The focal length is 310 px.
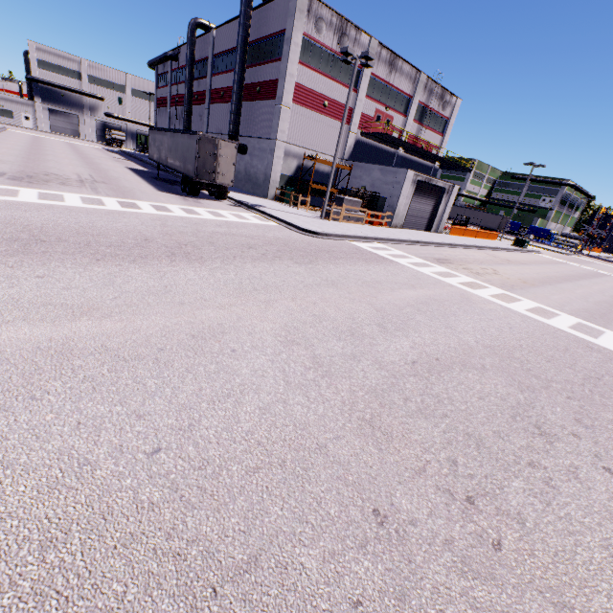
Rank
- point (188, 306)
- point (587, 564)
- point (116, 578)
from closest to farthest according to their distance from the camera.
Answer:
point (116, 578) → point (587, 564) → point (188, 306)

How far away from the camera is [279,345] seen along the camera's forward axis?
223 inches

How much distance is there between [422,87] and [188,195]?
2891 centimetres

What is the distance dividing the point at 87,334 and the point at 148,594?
3797 mm

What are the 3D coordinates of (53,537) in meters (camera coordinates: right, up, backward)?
(-1.96, -1.79, -2.37)

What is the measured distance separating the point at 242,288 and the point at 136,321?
2.86m

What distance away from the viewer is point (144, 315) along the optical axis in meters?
5.63

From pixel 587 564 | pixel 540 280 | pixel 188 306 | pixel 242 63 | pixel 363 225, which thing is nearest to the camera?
pixel 587 564

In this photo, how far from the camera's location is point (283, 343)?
18.9 feet

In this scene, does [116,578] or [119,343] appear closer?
[116,578]

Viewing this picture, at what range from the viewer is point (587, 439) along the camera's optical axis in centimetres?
498

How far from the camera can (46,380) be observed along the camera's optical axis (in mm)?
3766

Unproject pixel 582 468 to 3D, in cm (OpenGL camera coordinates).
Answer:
(389, -229, -432)

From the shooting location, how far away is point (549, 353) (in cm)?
809

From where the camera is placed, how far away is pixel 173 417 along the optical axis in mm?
3660

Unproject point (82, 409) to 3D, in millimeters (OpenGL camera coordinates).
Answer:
(-2550, -1174, -3494)

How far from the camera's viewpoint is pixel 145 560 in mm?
2355

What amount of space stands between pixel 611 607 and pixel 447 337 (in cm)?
534

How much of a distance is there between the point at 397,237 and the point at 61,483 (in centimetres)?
2242

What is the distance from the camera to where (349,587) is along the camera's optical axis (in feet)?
8.11

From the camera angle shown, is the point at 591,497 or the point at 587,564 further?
the point at 591,497

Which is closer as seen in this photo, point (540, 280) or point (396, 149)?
point (540, 280)

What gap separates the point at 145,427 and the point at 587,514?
5.24 metres
